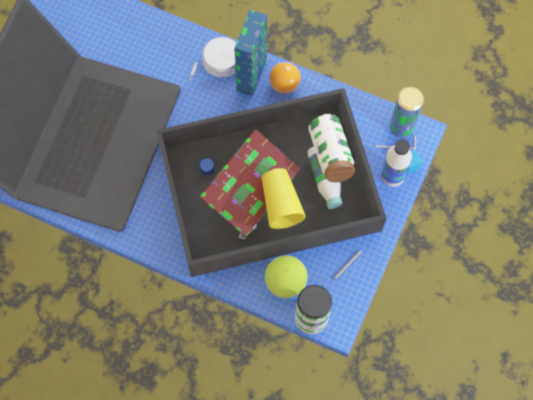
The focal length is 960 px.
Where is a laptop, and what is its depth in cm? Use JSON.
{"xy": [74, 124], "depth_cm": 203.5}
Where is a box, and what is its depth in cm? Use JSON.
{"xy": [251, 52], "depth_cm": 190.8}
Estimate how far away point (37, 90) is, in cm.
199.3
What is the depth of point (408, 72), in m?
2.997
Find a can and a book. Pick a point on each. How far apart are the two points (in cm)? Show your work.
Can: pixel (219, 57), depth ≈ 207.3 cm
Book: pixel (246, 182), depth ≈ 192.0 cm
Offset across the image ≈ 28.0 cm
Depth offset = 207.3 - 192.0 = 15.3 cm
Total distance = sqrt(offset across the image^2 + depth offset^2) = sqrt(28.0^2 + 15.3^2) = 31.9 cm
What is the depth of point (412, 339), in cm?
268.1
